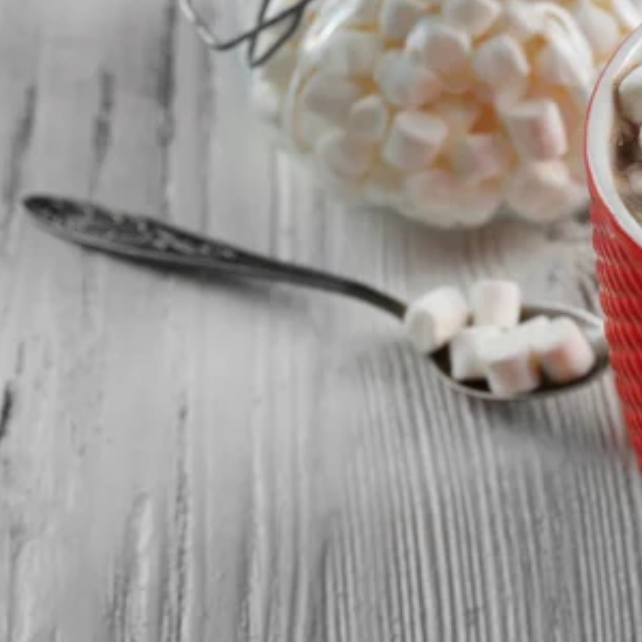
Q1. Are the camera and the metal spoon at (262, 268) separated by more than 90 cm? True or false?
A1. False.

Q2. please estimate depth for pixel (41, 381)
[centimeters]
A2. Looks like 60.2 cm.

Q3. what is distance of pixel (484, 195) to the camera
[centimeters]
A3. It's 61.0 cm away.

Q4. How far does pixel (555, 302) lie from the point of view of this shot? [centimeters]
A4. The camera is 61.2 cm from pixel (555, 302).

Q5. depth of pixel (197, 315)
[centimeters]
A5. The depth is 61.5 cm.

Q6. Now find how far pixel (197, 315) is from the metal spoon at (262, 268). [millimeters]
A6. Estimated: 18 mm.

